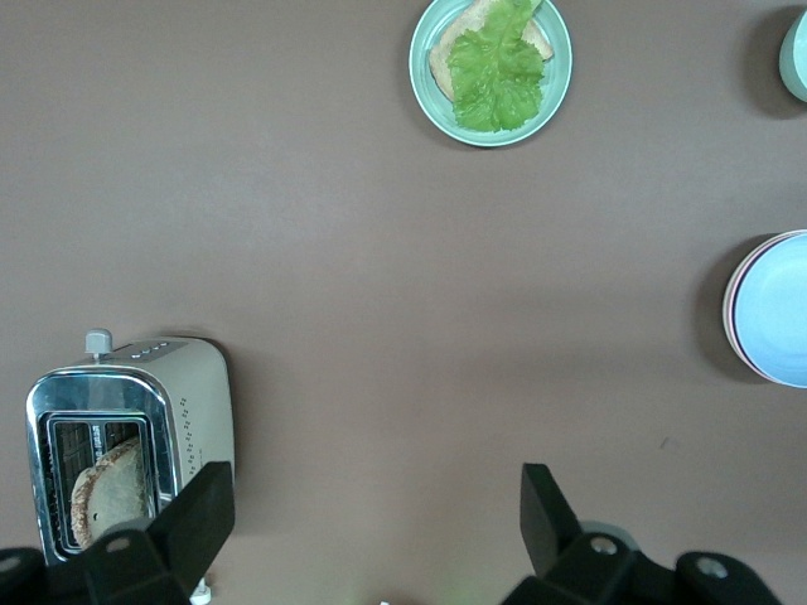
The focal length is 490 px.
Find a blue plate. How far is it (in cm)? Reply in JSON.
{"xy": [772, 293], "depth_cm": 63.5}
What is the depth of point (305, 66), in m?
0.621
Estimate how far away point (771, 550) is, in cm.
71.2
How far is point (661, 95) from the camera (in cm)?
62.3
